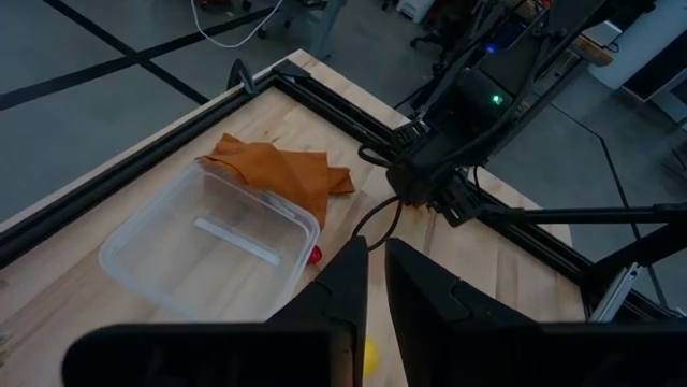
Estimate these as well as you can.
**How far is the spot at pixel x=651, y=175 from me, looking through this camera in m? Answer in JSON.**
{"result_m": 4.078}

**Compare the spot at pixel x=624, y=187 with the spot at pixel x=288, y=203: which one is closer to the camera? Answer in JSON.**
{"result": "spot at pixel x=288, y=203"}

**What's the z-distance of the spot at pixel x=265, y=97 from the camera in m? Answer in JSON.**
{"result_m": 0.637}

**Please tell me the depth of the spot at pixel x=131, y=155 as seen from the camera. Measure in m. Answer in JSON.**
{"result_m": 0.431}

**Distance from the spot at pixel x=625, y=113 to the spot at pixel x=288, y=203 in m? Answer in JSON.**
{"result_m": 6.525}

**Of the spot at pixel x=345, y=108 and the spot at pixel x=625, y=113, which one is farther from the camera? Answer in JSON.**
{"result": "spot at pixel x=625, y=113"}

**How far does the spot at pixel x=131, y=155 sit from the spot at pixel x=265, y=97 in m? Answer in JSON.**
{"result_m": 0.273}

